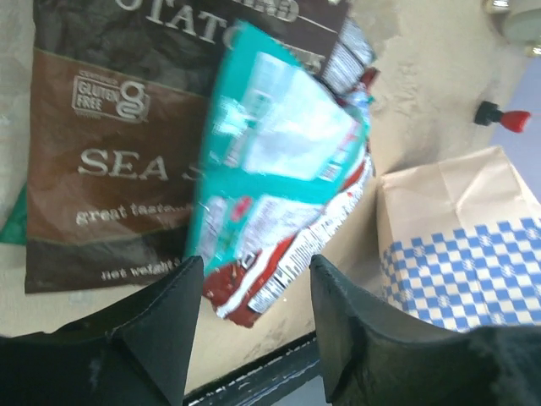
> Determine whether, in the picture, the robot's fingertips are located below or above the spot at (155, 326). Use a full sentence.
In the picture, the robot's fingertips are above the spot at (155, 326).
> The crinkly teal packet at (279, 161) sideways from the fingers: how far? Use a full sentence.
Taken left-right from the claw, the crinkly teal packet at (279, 161) is located 0.4 inches to the right.
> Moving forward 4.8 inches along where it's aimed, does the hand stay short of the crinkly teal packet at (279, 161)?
no
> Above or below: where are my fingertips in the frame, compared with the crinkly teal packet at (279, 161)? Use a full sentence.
In the frame, the fingertips are below the crinkly teal packet at (279, 161).
